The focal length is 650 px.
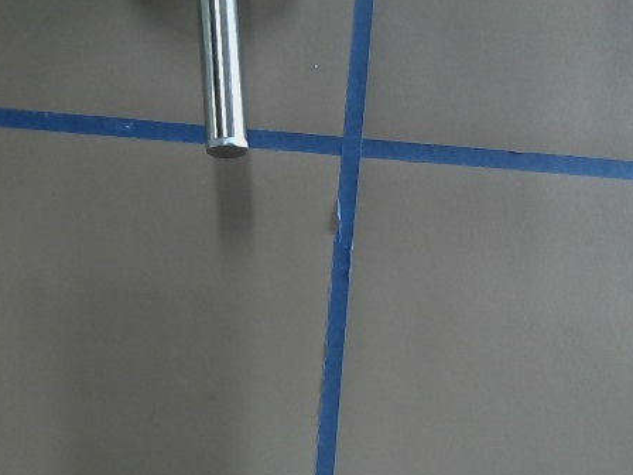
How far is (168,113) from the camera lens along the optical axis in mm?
355

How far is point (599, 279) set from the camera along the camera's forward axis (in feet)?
1.135

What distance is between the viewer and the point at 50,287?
0.349 m

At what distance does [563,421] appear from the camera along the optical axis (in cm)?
34.1

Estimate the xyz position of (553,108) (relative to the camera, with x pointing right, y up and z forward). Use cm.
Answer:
(12.8, 7.0, 35.3)

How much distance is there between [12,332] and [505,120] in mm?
285

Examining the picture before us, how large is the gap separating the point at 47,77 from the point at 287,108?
0.418 ft

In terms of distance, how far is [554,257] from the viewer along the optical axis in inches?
13.67

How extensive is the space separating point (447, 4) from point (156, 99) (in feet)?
0.538

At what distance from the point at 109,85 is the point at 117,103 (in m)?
0.011

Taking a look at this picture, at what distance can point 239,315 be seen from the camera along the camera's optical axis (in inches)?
13.65

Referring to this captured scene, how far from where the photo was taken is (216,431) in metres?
0.343

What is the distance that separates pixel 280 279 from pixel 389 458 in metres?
0.112

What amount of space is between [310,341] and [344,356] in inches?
0.78

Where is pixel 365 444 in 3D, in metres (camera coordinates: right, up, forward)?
(0.026, -0.110, 0.341)

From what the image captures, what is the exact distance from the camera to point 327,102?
13.95 inches

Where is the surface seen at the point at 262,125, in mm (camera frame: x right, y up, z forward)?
(-29, 60, 354)

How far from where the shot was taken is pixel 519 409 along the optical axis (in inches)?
13.44
